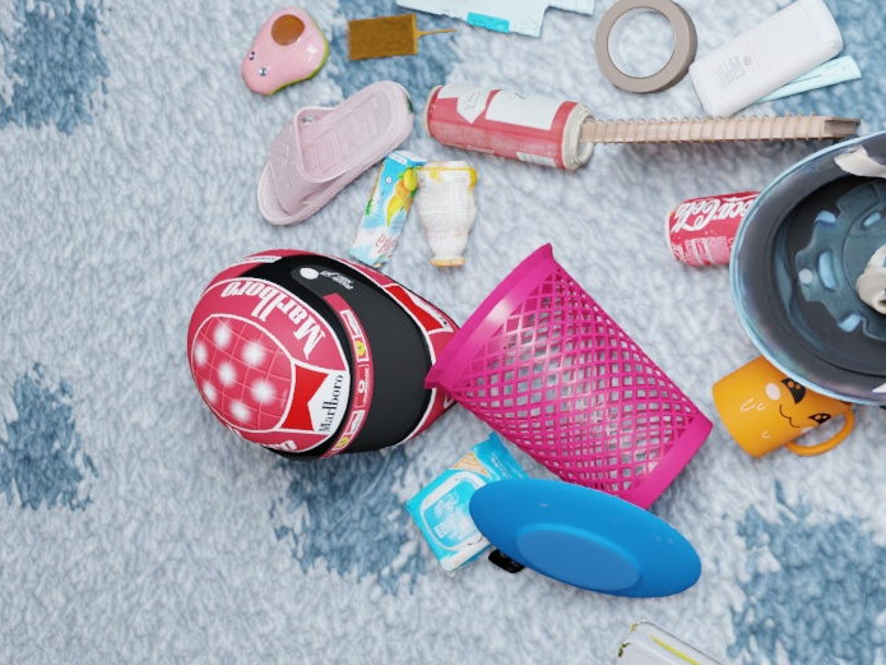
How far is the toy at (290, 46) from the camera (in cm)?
130.5
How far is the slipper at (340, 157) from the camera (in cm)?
126.0
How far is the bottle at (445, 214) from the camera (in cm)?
121.2
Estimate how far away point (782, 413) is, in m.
1.018
